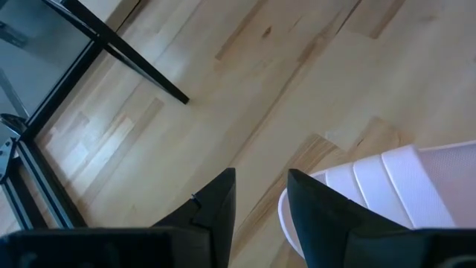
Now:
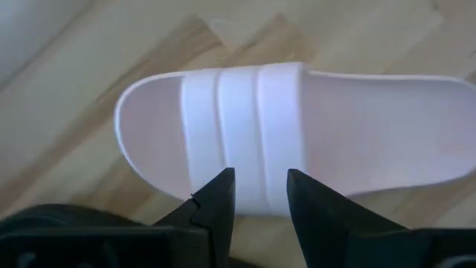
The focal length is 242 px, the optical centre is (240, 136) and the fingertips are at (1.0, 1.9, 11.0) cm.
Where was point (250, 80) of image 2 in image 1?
[379, 164]
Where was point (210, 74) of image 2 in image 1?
[346, 167]
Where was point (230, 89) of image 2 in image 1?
[365, 174]
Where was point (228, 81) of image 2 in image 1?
[362, 169]
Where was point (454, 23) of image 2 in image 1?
out of view
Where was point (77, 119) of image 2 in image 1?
[246, 221]
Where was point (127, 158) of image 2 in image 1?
[289, 240]
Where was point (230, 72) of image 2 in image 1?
[361, 162]
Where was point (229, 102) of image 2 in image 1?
[368, 183]
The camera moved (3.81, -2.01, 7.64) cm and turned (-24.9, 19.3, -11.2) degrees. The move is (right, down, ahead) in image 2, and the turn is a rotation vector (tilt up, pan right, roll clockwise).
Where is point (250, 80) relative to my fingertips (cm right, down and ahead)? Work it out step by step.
In image 1: (379, 164)
Lens distortion: small
With the camera's turn undone = (379, 164) rotated by (24.9, -19.3, 11.2) degrees = (290, 76)
Disparity in x = 290 − 250 = 40 px
Pixels from centre = 290 − 240 = 50 px
Depth = (focal length × move right − pixels from centre × move ahead) / disparity = (242 × 3.81 − 50 × 7.64) / 40 = (922.02 − 382) / 40 = 540.02 / 40 = 13.5 cm
Right of the camera = (x − centre x) × depth / focal length = (250 − 240) × 13.5 / 242 = 0.6 cm
Down from the camera = (y − centre y) × depth / focal length = (80 − 136) × 13.5 / 242 = -3.1 cm
From the fingertips = (right, down, depth) − fingertips = (0.6, -3.1, 13.5) − (1.0, 1.9, 11.0) = (-0.4, -5.0, 2.5) cm
Between the fingers? no
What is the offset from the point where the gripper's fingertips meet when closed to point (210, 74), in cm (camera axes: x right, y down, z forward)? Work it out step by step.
In image 1: (346, 167)
Lens distortion: small
With the camera's turn undone = (346, 167) rotated by (24.9, -19.3, 11.2) degrees = (262, 72)
Disparity in x = 262 − 210 = 52 px
Pixels from centre = 262 − 240 = 22 px
Depth = (focal length × move right − pixels from centre × move ahead) / disparity = (242 × 3.81 − 22 × 7.64) / 52 = (922.02 − 168.08) / 52 = 753.94 / 52 = 14.5 cm
Right of the camera = (x − centre x) × depth / focal length = (210 − 240) × 14.5 / 242 = -1.8 cm
Down from the camera = (y − centre y) × depth / focal length = (74 − 136) × 14.5 / 242 = -3.7 cm
From the fingertips = (right, down, depth) − fingertips = (-1.8, -3.7, 14.5) − (1.0, 1.9, 11.0) = (-2.8, -5.6, 3.5) cm
Between the fingers? no
